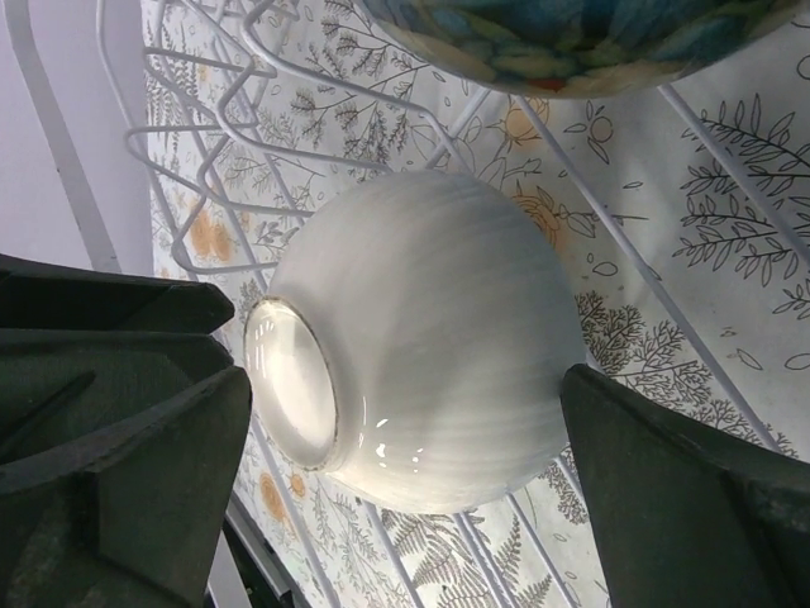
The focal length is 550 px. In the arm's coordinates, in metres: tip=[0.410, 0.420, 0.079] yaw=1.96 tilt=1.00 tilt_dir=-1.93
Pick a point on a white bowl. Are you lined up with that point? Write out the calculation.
White bowl: at (413, 347)
Spot straight below the gripper: (405, 377)
Offset right in the image ≈ 0.007 m
Offset up in the image ≈ 0.011 m
Image right, in the arm's axes = (cos(yaw), sin(yaw)) = (cos(1.96), sin(1.96)) = (-0.379, 0.925)
Image up, in the arm's axes = (-sin(yaw), cos(yaw)) = (-0.925, -0.379)
Move = offset right × image right + offset up × image up = 0.007 × (-0.379, 0.925) + 0.011 × (-0.925, -0.379) = (-0.013, 0.002) m
Target = tip + move = (0.410, 0.420) + (-0.013, 0.002) = (0.397, 0.422) m
Length of the move = √((-0.013)² + 0.002²) = 0.013 m
Lined up (within 0.02 m)? 0.013 < 0.02, so yes
